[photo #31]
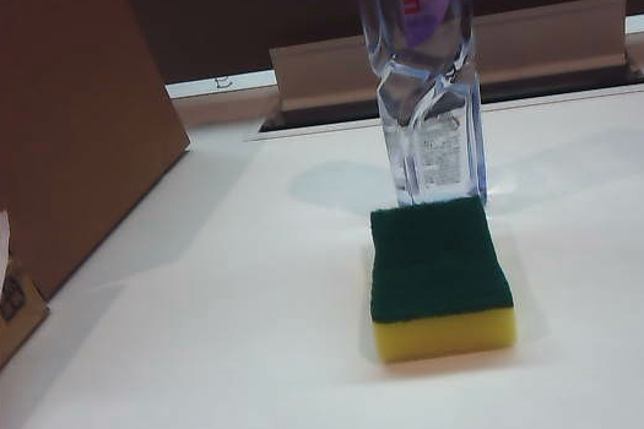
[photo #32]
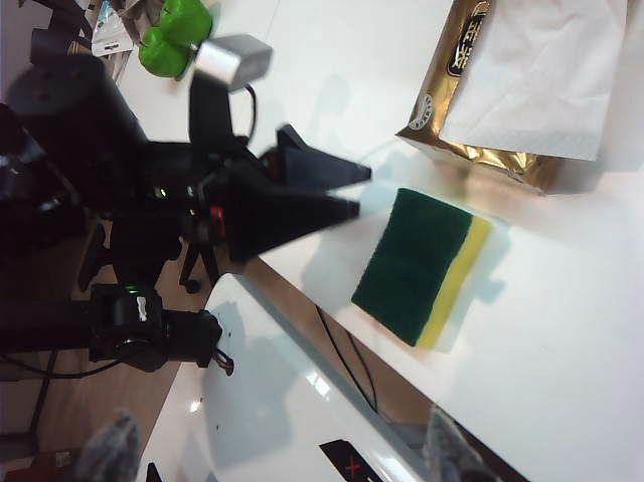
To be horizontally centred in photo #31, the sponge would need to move left.
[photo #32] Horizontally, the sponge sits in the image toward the right.
